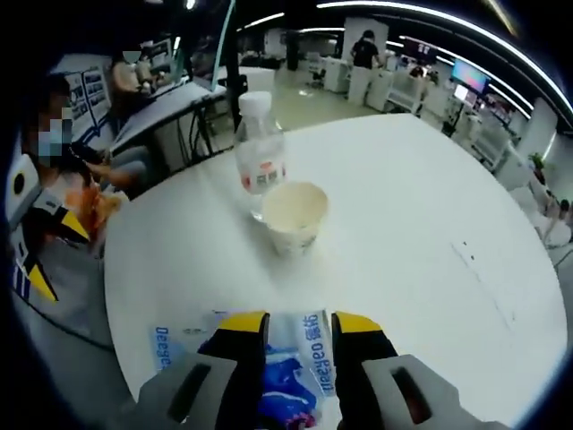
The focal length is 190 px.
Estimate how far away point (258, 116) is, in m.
0.16
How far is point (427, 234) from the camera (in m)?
0.27
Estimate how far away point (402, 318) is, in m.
0.19
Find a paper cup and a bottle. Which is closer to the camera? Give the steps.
Paper cup: at (295, 206), depth ≈ 20.5 cm
Bottle: at (260, 138), depth ≈ 17.7 cm
Depths: 17.7 < 20.5
Closer: bottle
